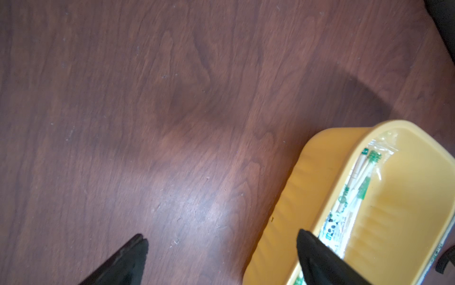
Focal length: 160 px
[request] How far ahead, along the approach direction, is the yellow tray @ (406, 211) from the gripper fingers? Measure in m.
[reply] 0.07 m.
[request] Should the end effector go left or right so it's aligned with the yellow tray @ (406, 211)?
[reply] Right.
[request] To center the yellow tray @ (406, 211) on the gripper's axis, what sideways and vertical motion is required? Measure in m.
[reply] Right by 0.21 m, down by 0.06 m.
